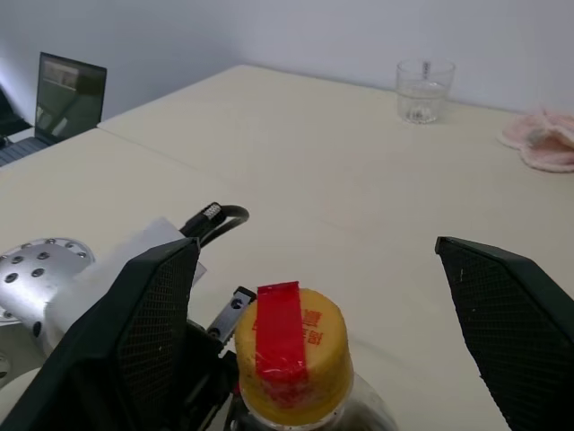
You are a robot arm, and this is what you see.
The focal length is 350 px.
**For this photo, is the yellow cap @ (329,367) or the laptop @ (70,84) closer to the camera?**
the yellow cap

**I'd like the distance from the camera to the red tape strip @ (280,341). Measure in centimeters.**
approximately 9.0 centimeters

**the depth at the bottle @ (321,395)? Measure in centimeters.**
approximately 8.8 centimeters

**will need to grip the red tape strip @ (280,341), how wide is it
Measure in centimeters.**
approximately 1.2 centimeters

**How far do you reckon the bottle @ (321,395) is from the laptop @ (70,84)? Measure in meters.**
approximately 1.031 meters

